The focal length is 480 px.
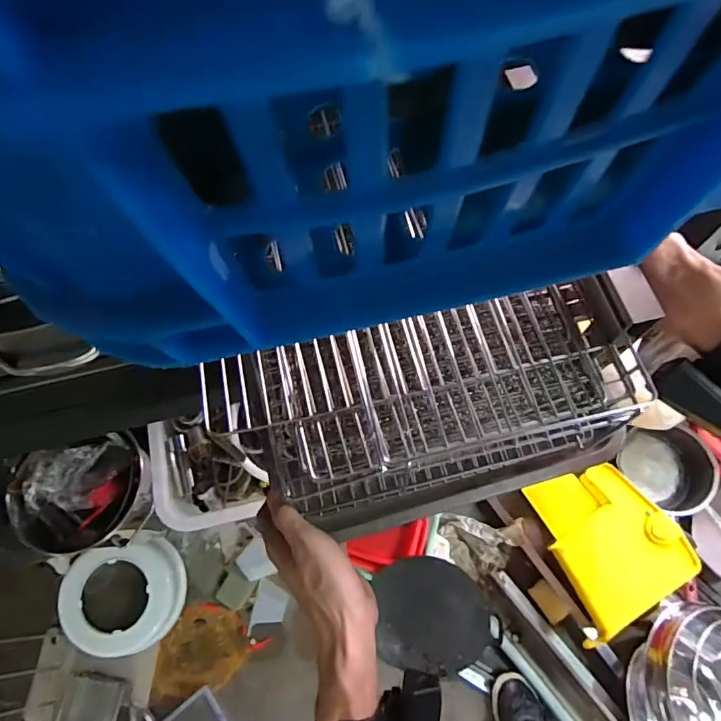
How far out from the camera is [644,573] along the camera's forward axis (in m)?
0.975

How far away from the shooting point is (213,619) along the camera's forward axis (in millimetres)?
1186

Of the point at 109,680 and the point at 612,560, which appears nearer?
the point at 612,560

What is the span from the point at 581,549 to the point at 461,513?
0.985ft

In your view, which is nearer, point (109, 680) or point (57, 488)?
point (57, 488)

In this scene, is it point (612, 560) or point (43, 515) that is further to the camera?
point (612, 560)

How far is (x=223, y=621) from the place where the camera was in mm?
1187

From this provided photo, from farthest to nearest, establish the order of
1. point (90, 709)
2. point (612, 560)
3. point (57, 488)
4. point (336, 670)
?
point (90, 709) → point (612, 560) → point (57, 488) → point (336, 670)

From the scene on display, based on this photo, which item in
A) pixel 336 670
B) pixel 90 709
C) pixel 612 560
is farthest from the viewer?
pixel 90 709

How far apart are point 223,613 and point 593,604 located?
33.93 inches

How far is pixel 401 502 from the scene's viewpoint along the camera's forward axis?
44.6 cm

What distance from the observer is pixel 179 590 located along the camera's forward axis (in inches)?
46.70

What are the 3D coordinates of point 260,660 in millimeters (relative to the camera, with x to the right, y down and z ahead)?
(-242, 728, 1159)

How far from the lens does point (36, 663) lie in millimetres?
1168

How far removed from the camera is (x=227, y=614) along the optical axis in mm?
1195

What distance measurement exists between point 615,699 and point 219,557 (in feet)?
3.196

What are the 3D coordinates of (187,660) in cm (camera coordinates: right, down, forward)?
(-42.2, 73.0, 116.1)

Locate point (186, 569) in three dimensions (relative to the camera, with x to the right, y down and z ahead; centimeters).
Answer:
(-44.1, 53.0, 121.0)

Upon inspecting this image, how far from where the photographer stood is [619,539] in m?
1.010

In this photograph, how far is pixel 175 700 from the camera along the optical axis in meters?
1.136

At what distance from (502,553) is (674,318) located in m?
0.970

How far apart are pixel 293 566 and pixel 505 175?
34.8 centimetres

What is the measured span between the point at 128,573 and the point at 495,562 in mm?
888
